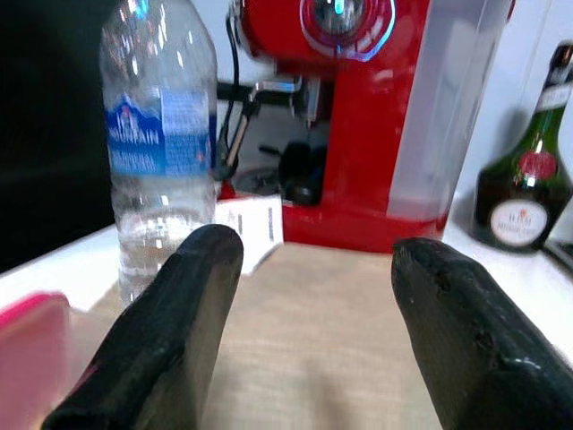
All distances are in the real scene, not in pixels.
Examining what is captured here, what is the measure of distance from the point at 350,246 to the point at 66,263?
0.853ft

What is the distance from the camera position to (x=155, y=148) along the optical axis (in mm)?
194

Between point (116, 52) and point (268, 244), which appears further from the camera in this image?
point (268, 244)

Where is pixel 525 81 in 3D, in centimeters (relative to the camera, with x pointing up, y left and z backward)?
(17.0, -32.1, -48.4)

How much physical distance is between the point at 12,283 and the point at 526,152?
52.2cm

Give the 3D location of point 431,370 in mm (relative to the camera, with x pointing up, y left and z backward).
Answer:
(-36, -32, -79)

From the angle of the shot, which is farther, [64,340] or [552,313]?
[552,313]

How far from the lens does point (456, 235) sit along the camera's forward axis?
0.483 m

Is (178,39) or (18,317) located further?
(178,39)

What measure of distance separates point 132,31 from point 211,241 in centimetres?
14.9

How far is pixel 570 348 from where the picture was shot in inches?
10.58

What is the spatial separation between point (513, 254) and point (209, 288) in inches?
18.59

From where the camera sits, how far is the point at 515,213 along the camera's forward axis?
0.424 m

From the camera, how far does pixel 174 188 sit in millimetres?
206

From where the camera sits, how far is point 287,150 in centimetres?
55.5

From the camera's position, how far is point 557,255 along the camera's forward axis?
0.434 meters

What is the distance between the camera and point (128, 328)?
0.060 m
